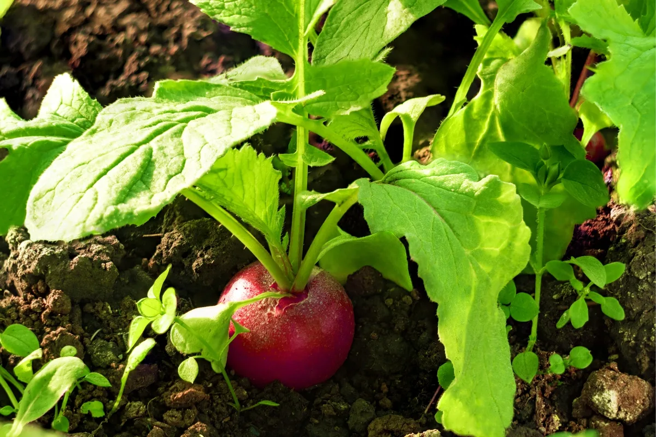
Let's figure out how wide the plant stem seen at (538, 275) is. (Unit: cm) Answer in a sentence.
Side to side, the width of the plant stem seen at (538, 275) is about 0.2 cm.
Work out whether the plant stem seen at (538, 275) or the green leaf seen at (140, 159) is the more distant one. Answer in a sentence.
In this photo, of the plant stem seen at (538, 275) and the green leaf seen at (140, 159), the more distant one is the plant stem.
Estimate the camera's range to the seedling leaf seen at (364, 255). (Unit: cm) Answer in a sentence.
The distance between the lens and the seedling leaf seen at (364, 255) is 27.3 cm.
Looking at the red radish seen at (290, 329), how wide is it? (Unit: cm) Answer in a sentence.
The span of the red radish seen at (290, 329) from edge to edge is 3.4 cm.
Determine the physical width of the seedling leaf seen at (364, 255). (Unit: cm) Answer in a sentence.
The real-world width of the seedling leaf seen at (364, 255) is close to 1.5 cm.
